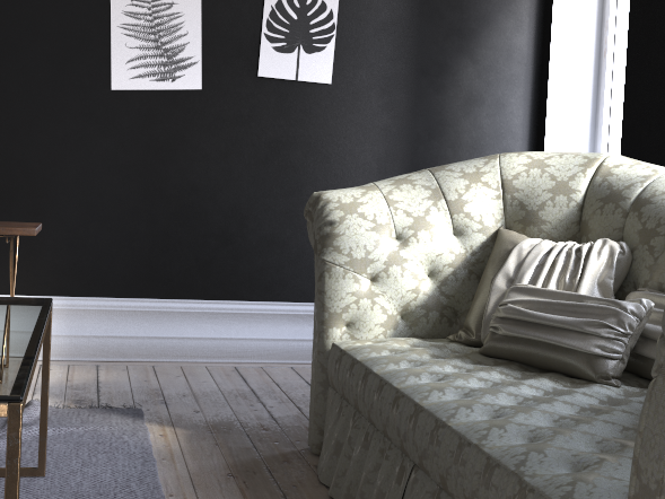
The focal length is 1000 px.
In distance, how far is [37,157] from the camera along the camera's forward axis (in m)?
5.07

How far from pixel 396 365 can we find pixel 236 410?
1402mm

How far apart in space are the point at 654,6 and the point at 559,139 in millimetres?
1194

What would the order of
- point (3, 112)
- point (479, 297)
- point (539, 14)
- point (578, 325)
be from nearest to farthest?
point (578, 325), point (479, 297), point (3, 112), point (539, 14)

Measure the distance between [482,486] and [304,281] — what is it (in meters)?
3.42

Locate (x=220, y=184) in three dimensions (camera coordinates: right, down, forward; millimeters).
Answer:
(-593, -345, 5296)

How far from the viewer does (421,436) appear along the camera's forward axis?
2461 millimetres

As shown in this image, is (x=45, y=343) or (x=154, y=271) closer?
(x=45, y=343)

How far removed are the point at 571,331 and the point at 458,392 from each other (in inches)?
17.8

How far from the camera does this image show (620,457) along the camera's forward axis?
197 cm

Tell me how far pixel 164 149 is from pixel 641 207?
8.87ft

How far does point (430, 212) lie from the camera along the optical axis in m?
3.64

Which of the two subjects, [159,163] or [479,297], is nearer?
[479,297]

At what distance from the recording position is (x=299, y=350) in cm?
542

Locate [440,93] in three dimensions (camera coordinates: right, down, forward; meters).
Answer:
(0.60, -0.87, 5.55)

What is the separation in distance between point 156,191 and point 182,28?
859 millimetres

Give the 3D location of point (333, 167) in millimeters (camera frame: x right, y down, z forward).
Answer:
(6, -446, 5435)

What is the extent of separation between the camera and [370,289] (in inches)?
140

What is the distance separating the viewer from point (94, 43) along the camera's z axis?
16.7 feet

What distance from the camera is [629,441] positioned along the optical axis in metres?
2.11

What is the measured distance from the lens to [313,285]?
5453 millimetres

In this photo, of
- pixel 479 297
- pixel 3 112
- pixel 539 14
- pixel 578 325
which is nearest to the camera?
pixel 578 325

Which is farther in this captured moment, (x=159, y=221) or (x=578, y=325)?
(x=159, y=221)
